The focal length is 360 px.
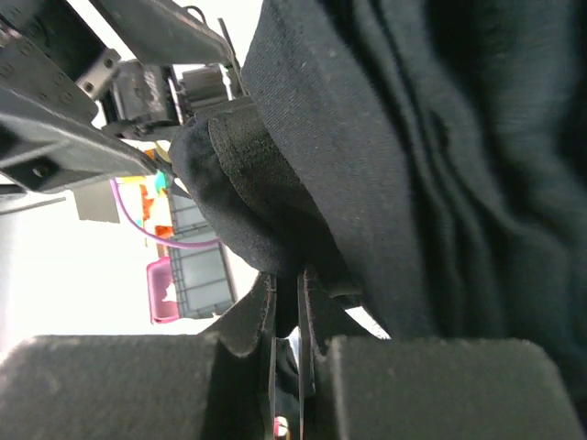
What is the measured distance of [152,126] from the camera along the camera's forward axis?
0.38 metres

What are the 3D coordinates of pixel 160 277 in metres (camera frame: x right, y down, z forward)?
(-0.937, 0.373, 2.517)

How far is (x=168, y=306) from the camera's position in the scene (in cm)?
244.7

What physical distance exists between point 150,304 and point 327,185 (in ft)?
8.58

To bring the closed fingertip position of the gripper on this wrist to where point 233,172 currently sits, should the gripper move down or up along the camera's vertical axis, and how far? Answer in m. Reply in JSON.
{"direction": "up", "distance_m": 0.037}

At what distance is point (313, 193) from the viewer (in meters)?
0.12

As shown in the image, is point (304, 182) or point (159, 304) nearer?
point (304, 182)

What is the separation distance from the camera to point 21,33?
17.1cm

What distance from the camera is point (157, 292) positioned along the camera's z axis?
248.2 centimetres

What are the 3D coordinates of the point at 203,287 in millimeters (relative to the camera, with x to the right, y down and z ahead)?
(-614, 429, 2440)

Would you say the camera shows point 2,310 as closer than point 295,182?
No

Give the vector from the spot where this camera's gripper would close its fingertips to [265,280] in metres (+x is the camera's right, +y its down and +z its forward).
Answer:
(-0.008, -0.001, -0.030)

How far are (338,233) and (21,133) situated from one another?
5.89 inches

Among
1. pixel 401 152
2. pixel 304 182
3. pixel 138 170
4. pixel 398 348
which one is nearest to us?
pixel 398 348

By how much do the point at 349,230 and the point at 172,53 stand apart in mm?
147

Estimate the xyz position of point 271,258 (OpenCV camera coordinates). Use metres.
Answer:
(-0.008, 0.012, 0.128)

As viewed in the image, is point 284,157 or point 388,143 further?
point 284,157

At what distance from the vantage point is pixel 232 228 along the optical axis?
5.21 inches

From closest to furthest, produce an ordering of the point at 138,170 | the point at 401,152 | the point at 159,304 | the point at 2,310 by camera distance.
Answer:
the point at 401,152 < the point at 138,170 < the point at 159,304 < the point at 2,310

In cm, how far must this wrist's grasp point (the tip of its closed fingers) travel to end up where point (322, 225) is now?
2.7

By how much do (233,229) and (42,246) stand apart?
3.48 meters

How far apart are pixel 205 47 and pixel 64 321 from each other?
315.2 centimetres

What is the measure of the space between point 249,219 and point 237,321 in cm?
5.2

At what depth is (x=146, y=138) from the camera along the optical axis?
393mm

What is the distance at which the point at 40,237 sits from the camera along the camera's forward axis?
296.6 cm

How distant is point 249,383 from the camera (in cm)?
5.1

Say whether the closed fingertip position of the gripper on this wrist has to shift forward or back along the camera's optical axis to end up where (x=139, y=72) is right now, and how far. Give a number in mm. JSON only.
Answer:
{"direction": "forward", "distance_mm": 220}
